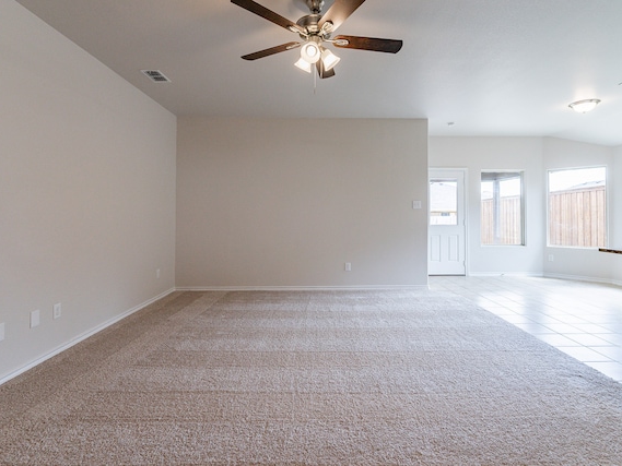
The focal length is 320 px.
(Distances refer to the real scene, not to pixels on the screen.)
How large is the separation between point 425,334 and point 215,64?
330 cm

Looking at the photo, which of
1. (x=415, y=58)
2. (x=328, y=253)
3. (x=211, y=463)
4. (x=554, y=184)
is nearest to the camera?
(x=211, y=463)

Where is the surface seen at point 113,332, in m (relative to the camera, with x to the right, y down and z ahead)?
(-1.88, 0.94, 3.05)

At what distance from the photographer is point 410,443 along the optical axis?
151 centimetres

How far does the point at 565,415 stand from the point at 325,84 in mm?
3504

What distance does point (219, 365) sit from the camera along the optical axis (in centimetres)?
235

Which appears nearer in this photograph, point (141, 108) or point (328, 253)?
point (141, 108)

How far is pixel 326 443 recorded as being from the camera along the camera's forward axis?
151cm

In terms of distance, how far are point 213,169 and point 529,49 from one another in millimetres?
4005

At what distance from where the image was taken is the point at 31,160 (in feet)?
7.72

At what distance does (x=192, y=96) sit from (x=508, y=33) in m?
3.40

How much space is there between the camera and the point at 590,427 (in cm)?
161

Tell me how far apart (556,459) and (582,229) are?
579 cm

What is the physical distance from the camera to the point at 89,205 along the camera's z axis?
2949mm

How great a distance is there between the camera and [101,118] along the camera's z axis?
312cm

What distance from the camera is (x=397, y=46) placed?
214 centimetres

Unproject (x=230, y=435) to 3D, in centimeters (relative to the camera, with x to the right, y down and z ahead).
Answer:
(-40, 100, 157)

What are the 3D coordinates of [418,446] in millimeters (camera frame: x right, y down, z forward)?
(505, 1008, 1482)

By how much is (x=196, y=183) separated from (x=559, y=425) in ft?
15.4

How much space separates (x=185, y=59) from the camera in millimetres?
3044

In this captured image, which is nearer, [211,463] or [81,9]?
[211,463]

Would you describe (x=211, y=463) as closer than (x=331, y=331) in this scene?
Yes

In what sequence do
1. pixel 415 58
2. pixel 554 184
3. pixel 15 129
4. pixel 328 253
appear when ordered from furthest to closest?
pixel 554 184 → pixel 328 253 → pixel 415 58 → pixel 15 129
